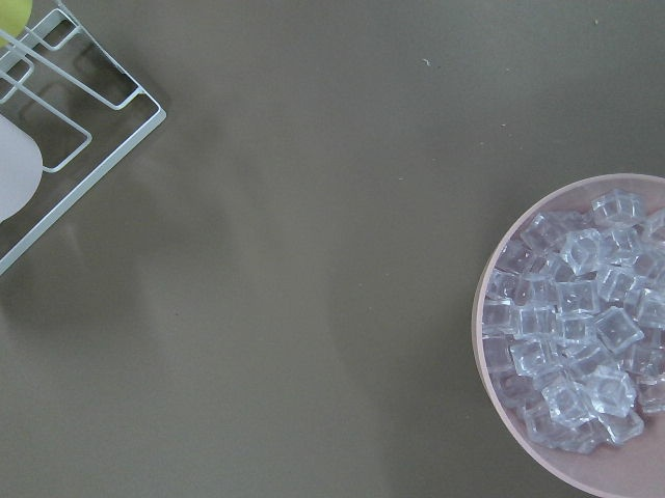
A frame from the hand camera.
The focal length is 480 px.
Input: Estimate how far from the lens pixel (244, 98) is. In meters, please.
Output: Depth: 0.407 meters.
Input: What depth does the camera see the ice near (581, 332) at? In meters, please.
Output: About 0.328 meters from the camera.
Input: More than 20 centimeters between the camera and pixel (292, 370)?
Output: yes
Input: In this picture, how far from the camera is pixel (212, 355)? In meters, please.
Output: That's 0.382 meters.
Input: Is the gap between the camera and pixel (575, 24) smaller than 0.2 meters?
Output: no
